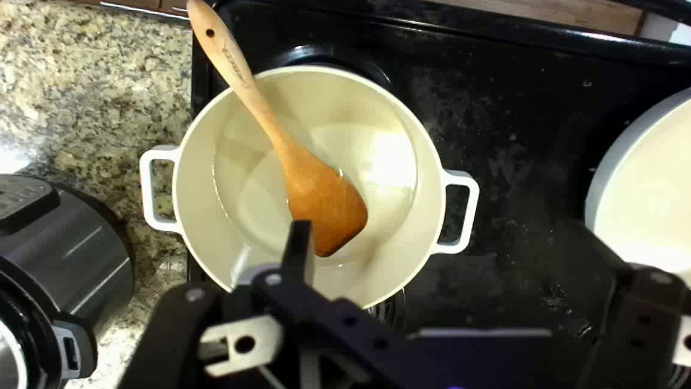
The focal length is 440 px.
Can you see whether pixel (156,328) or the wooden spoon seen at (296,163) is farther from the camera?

the wooden spoon seen at (296,163)

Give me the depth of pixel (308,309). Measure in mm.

95mm

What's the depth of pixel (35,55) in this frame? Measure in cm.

52.3cm

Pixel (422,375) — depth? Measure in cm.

7.1cm

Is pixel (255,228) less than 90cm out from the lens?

yes

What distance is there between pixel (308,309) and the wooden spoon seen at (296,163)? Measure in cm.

33.8cm

